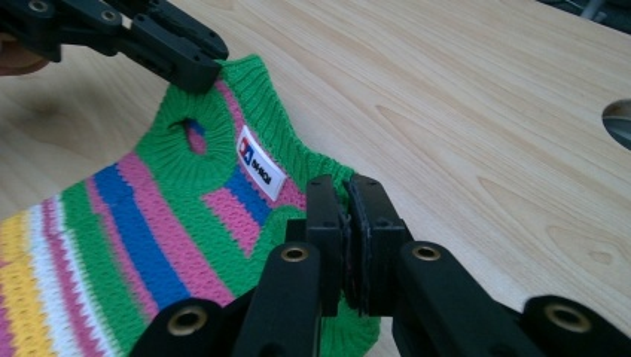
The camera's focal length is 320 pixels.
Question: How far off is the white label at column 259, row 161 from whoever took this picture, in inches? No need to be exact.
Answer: The depth is 6 inches.

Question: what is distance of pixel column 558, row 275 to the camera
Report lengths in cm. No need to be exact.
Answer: 15 centimeters.

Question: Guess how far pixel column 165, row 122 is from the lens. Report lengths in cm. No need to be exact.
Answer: Roughly 19 centimeters from the viewpoint.

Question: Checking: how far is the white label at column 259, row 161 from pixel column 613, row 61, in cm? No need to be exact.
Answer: They're about 25 centimeters apart.

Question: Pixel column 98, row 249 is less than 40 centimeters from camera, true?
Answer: Yes

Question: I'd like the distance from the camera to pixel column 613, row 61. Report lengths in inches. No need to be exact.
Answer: 9 inches from the camera.

